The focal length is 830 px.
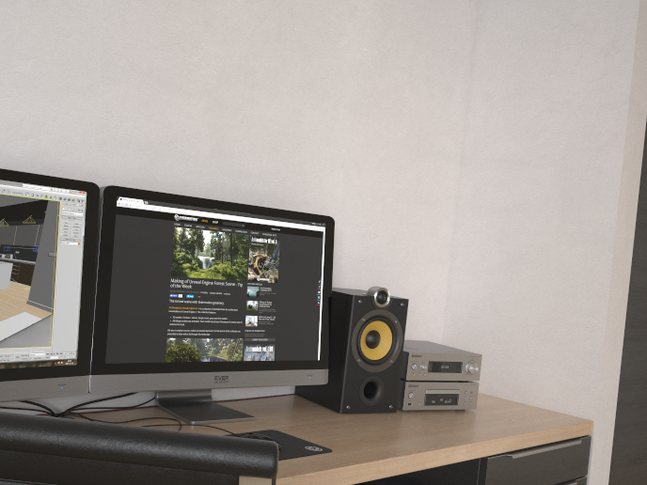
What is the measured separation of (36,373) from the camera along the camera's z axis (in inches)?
67.2

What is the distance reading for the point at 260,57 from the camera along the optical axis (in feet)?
7.49

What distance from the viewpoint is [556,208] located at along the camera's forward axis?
2.79m

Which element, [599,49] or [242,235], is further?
[599,49]

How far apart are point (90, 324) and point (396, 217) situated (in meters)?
1.26

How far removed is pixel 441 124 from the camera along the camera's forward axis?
9.65 ft

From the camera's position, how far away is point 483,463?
2.20 meters

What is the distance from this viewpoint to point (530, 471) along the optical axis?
2.37m

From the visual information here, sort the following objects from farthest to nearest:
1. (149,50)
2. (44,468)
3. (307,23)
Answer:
(307,23)
(149,50)
(44,468)

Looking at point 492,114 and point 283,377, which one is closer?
point 283,377

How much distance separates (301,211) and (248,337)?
49 cm

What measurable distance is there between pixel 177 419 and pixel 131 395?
5.9 inches

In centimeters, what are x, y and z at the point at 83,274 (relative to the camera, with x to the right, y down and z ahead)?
(-52, 7, 180)

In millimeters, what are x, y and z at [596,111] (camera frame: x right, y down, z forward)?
(888, -427, 2718)

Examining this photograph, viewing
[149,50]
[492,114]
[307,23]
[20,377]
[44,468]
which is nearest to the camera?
[44,468]

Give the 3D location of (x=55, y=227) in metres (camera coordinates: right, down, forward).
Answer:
(-0.56, -0.03, 1.74)

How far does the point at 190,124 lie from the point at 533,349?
1.41 metres

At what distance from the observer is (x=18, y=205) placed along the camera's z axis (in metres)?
1.68

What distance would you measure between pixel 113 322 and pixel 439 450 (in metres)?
0.83

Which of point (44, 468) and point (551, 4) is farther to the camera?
point (551, 4)

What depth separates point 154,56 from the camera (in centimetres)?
203

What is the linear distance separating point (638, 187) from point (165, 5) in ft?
5.39

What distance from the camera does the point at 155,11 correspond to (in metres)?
2.02
